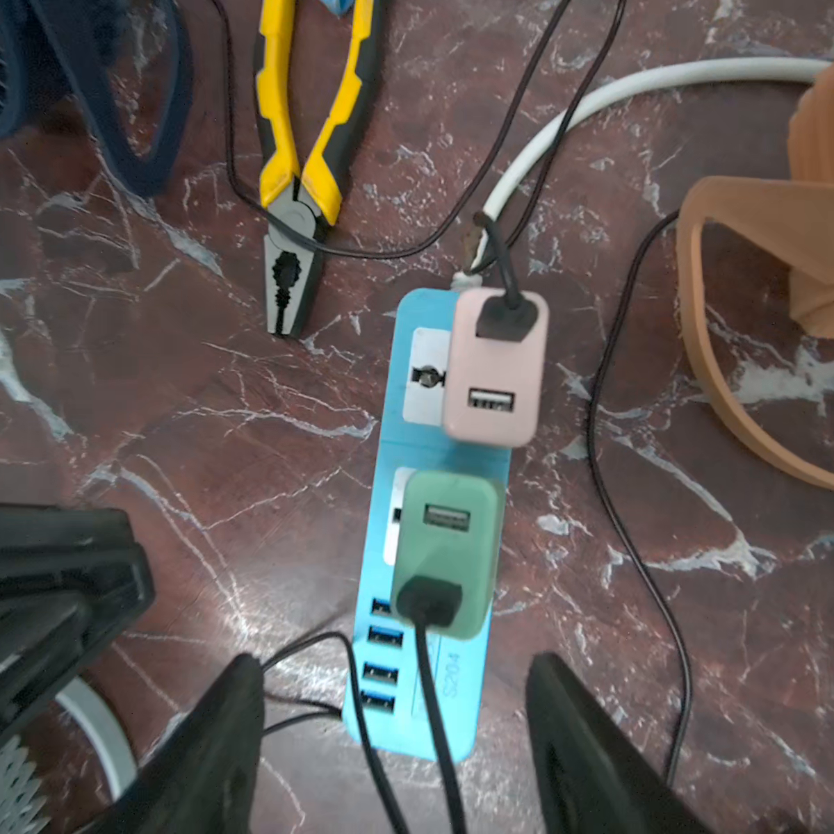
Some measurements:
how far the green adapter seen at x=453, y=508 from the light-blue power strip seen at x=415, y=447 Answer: 5.1 cm.
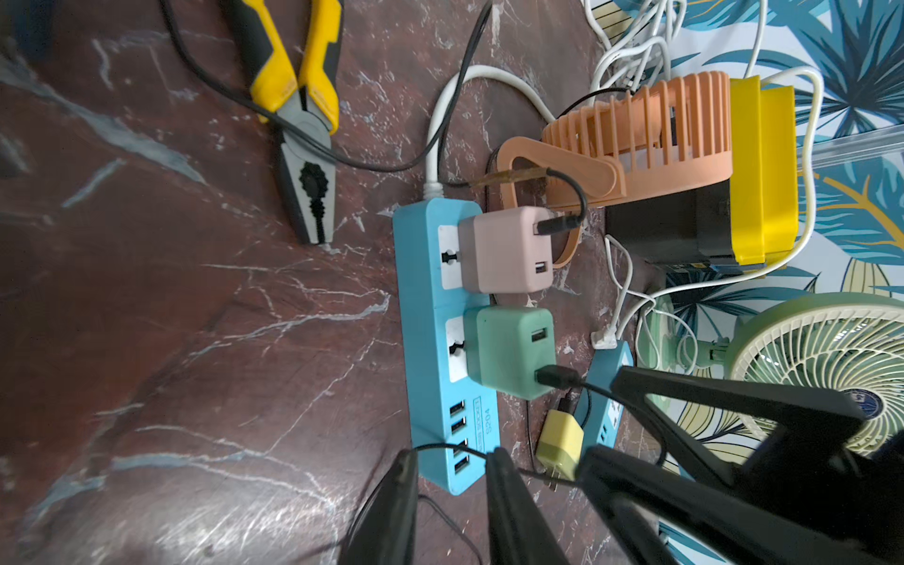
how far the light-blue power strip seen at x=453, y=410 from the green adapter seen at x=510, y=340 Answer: 5.8 cm.
